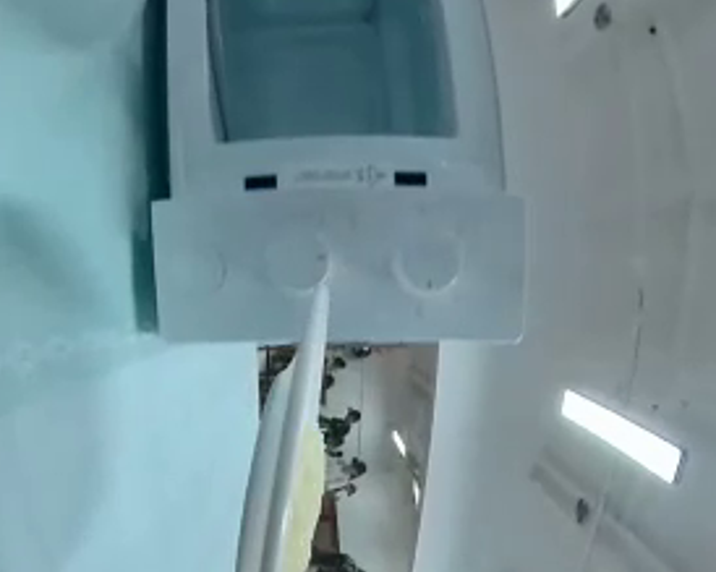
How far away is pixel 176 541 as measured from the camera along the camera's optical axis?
0.26 metres

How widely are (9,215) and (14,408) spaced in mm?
80

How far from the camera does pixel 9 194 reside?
0.12 metres

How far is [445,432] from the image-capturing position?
4.16 metres

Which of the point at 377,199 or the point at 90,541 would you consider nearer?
the point at 90,541

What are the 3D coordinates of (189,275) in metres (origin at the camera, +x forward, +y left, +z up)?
(0.242, 0.106, 0.011)

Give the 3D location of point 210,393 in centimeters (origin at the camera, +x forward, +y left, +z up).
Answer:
(42.9, 17.2, -12.1)

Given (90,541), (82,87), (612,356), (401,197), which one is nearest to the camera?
(90,541)

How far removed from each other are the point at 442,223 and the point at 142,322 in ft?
0.69

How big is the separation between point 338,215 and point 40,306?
0.17 meters

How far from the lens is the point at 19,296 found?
0.13 metres

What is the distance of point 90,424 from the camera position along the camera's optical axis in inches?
6.50

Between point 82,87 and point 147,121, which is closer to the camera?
point 82,87

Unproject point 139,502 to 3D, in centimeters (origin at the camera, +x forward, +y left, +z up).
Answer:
(20.8, 14.5, -14.2)

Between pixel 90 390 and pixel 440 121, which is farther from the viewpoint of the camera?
pixel 440 121

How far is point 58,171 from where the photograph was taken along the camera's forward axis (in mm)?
162

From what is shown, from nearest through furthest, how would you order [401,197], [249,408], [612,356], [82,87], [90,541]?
1. [90,541]
2. [82,87]
3. [401,197]
4. [249,408]
5. [612,356]

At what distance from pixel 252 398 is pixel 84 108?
656 mm

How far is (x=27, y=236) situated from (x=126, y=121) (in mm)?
143

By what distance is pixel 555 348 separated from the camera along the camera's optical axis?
13.958 feet

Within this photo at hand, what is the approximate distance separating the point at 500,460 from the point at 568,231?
2.55 metres

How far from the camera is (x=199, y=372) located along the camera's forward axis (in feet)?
1.27

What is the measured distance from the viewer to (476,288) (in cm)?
26.4
